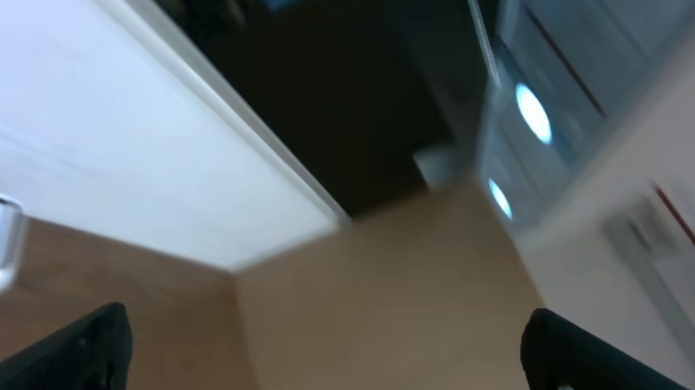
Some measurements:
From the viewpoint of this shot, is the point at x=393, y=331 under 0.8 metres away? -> no
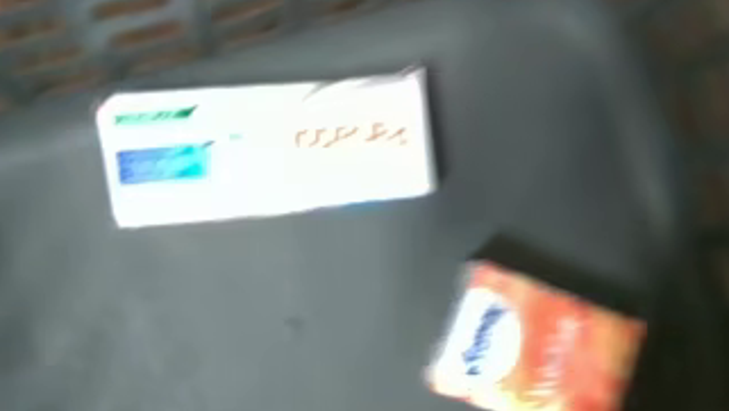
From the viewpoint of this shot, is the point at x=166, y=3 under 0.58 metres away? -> yes
